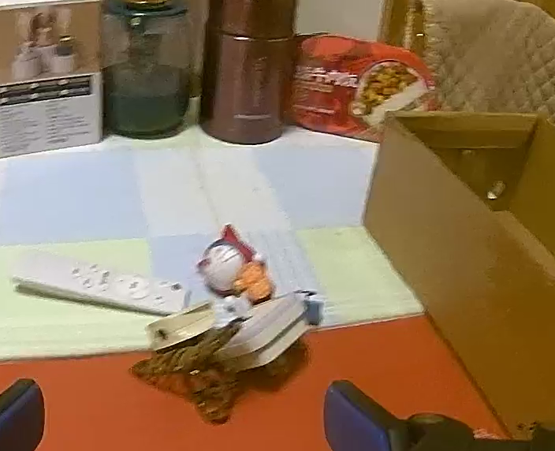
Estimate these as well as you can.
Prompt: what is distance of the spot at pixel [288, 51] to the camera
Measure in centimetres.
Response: 70.2cm

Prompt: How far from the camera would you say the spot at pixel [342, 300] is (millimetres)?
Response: 517mm

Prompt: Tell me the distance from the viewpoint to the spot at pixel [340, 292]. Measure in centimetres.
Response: 52.5cm

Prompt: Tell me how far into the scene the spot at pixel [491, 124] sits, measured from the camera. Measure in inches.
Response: 23.4in

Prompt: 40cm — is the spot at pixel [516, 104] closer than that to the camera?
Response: no

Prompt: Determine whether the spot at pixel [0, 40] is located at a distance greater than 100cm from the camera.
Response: no

